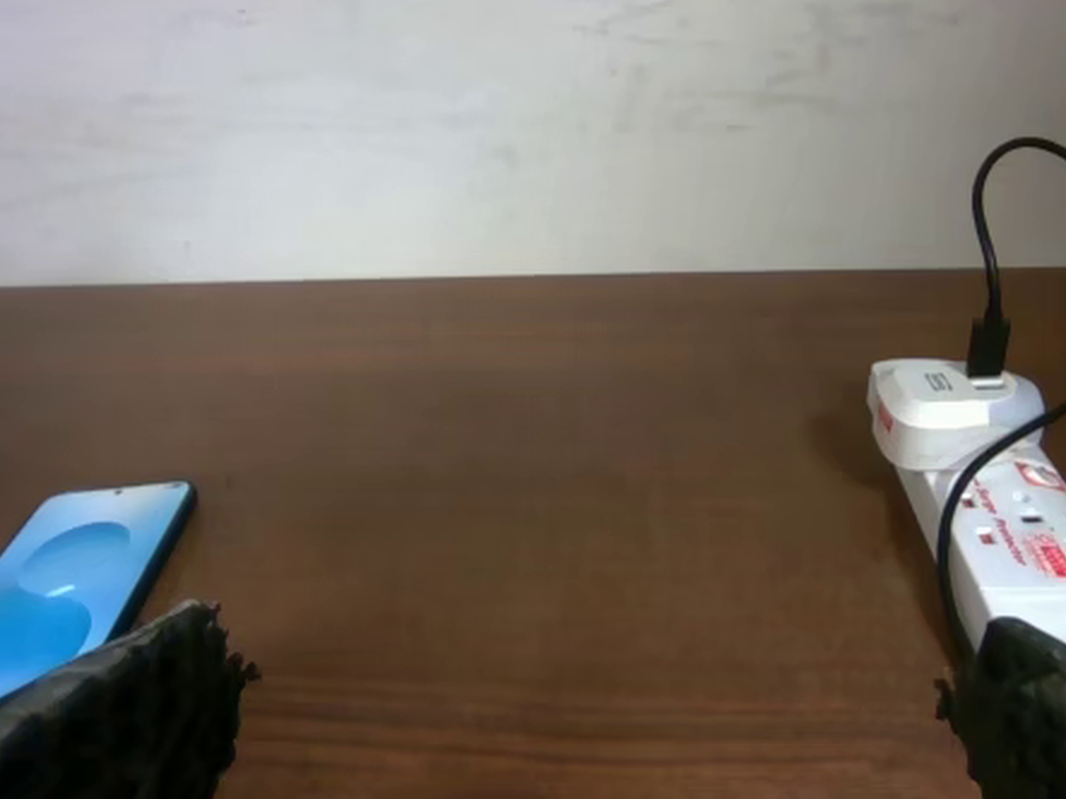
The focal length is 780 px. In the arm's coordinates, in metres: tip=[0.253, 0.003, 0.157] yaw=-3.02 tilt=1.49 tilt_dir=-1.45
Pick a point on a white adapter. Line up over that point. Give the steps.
White adapter: at (937, 403)
Going straight down, the gripper lands: below the image
Offset right in the image ≈ 0.142 m
Offset up in the image ≈ 0.228 m
Image right, in the arm's axes = (cos(yaw), sin(yaw)) = (cos(-3.02), sin(-3.02)) = (-0.993, -0.121)
Image up, in the arm's axes = (-sin(yaw), cos(yaw)) = (0.121, -0.993)
Move = offset right × image right + offset up × image up = 0.142 × (-0.993, -0.121) + 0.228 × (0.121, -0.993) = (-0.113, -0.244) m
Goal = tip + move = (0.253, 0.003) + (-0.113, -0.244) = (0.140, -0.241) m
Length of the move = √((-0.113)² + (-0.244)²) = 0.269 m
Lined up before moving (within 0.02 m)? 0.269 ≥ 0.02, so no
